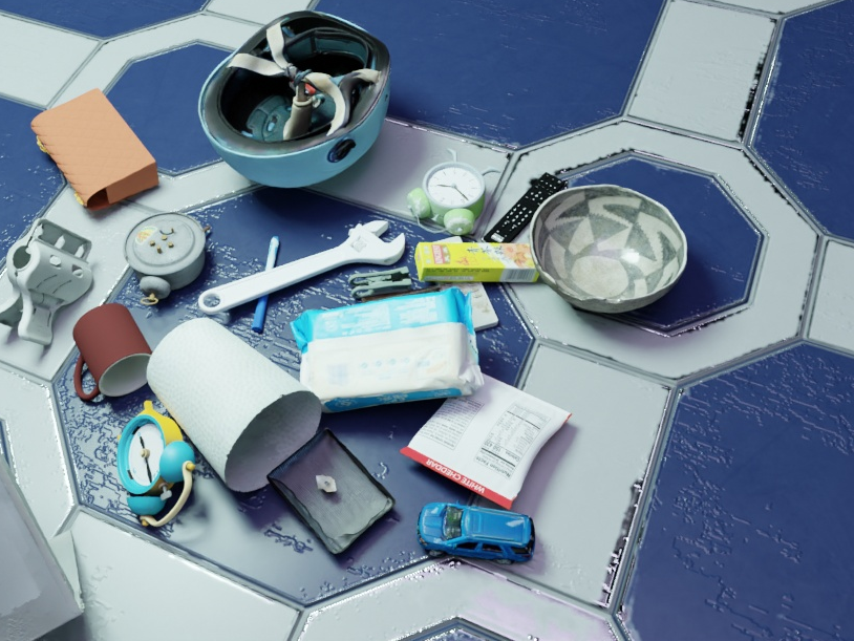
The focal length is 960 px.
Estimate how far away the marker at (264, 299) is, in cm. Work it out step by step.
Edges: (276, 235), (256, 332)
Actual size across the line of sight ≈ 12.3 cm
Size in pixels = √((276 - 256)² + (332 - 235)²) = 99 px
Depth = focal length · actual size / size in pixels = 960 · 12.3 / 99 = 119.3 cm
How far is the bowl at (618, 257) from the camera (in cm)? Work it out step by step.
Edges: (530, 247), (686, 247)
Actual size across the line of sight ≈ 18.5 cm
Size in pixels = 686 - 530 = 156 px
Depth = focal length · actual size / size in pixels = 960 · 18.5 / 156 = 113.8 cm
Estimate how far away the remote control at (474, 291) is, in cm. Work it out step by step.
Edges: (446, 238), (489, 328)
Actual size across the line of sight ≈ 12.2 cm
Size in pixels = √((489 - 446)² + (328 - 238)²) = 100 px
Depth = focal length · actual size / size in pixels = 960 · 12.2 / 100 = 117.1 cm
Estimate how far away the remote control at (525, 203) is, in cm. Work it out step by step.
Edges: (556, 175), (490, 242)
Actual size across the line of sight ≈ 12.0 cm
Size in pixels = √((556 - 490)² + (242 - 175)²) = 94 px
Depth = focal length · actual size / size in pixels = 960 · 12.0 / 94 = 122.6 cm
